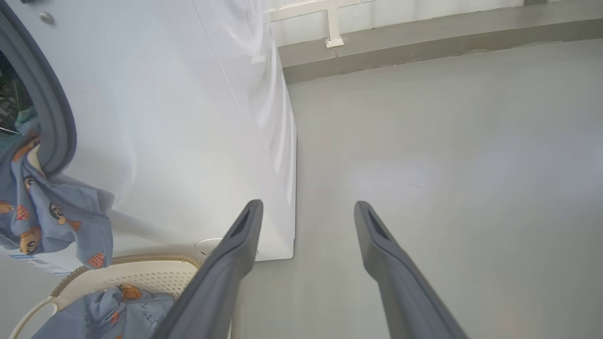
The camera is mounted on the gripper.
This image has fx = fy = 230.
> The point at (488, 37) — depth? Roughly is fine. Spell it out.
seventy-eight centimetres
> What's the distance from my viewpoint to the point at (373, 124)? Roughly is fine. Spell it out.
sixty-seven centimetres
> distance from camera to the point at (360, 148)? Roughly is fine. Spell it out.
sixty-one centimetres
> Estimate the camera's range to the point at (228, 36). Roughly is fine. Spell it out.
twenty-three centimetres
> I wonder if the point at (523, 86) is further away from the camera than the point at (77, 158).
yep
